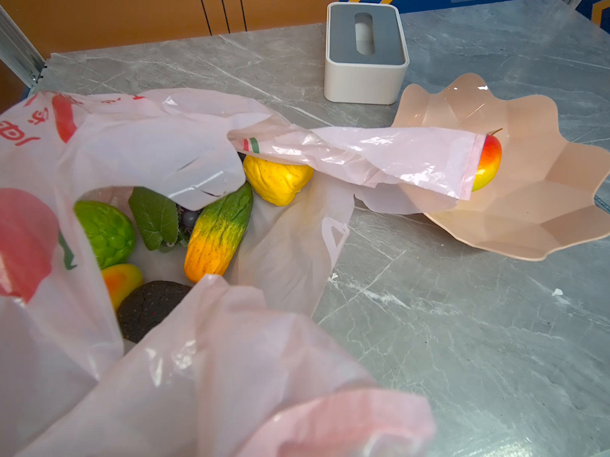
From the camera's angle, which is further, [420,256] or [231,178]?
[420,256]

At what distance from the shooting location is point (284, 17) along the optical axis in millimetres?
535

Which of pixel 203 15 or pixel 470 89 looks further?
pixel 203 15

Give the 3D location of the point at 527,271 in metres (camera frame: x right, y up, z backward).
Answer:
(0.259, -0.047, -0.288)

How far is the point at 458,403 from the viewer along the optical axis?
23.5 centimetres

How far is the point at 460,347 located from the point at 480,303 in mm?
53

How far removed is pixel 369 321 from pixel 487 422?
12.9cm

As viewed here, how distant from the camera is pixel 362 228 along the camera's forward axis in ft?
1.030

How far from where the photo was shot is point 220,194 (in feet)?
0.748

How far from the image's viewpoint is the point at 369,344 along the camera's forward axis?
0.257 metres

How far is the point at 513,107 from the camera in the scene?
34.2 cm

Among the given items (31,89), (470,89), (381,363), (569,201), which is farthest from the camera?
(31,89)

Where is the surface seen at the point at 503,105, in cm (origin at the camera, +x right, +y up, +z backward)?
(27.8, 16.1, -34.5)

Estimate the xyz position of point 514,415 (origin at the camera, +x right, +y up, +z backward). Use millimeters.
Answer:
(193, -161, -230)

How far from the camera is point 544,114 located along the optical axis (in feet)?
1.079

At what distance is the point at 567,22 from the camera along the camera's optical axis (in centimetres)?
53.9

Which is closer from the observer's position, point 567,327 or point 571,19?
point 567,327

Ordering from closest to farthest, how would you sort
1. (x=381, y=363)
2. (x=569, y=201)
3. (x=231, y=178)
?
1. (x=231, y=178)
2. (x=381, y=363)
3. (x=569, y=201)

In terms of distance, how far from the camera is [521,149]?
1.126 feet

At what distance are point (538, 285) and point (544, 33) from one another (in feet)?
1.849

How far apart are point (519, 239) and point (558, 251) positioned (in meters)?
0.077

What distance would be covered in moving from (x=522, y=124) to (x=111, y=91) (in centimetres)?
63.1

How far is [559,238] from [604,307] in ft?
0.316
